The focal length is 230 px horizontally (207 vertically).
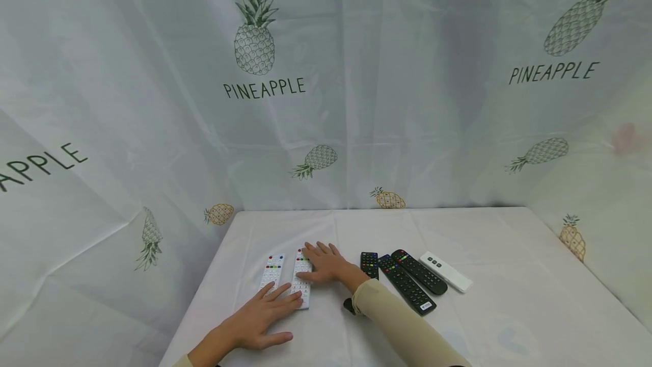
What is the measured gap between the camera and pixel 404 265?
0.606m

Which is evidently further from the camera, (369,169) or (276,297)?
(369,169)

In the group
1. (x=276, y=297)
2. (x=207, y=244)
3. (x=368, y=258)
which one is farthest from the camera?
(x=207, y=244)

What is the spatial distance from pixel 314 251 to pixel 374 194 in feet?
0.911

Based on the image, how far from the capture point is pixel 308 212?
827 millimetres

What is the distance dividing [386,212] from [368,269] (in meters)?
0.246

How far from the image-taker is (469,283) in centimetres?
55.7

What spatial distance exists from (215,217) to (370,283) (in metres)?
0.561

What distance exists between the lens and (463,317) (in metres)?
0.506

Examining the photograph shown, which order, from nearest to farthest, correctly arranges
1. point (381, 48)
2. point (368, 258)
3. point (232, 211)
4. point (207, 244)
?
point (381, 48)
point (368, 258)
point (207, 244)
point (232, 211)

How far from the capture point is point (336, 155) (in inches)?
26.04

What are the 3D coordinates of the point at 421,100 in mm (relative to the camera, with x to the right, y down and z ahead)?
(217, -208, 524)

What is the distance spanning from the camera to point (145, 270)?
489 millimetres

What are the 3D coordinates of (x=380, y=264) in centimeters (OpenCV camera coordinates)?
(14.5, 23.9, 61.6)

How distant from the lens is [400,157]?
25.59 inches

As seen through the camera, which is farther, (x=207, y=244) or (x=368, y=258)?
(x=207, y=244)

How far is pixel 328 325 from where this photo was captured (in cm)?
51.9

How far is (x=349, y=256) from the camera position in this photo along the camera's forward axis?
2.122 feet

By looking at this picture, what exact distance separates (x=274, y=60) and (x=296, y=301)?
22.81 inches

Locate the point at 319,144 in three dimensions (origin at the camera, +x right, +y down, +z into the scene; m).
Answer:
(-0.016, -0.118, 0.636)

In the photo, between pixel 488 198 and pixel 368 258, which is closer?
pixel 368 258

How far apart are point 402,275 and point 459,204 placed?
0.373 meters

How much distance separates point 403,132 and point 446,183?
0.851 feet
